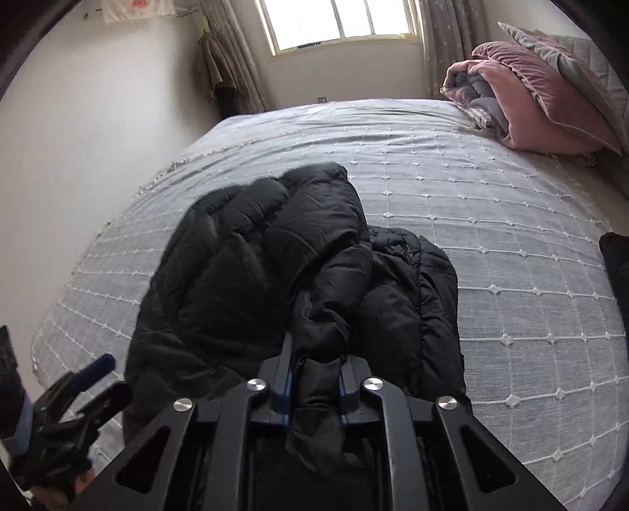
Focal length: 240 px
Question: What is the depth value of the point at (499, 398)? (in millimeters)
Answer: 151

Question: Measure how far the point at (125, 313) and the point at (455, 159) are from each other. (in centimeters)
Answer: 79.5

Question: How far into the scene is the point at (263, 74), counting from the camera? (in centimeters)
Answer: 173.2

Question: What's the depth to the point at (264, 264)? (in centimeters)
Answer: 17.5

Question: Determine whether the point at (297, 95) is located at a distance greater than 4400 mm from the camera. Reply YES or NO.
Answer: NO

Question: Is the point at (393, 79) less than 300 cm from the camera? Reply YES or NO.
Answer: YES

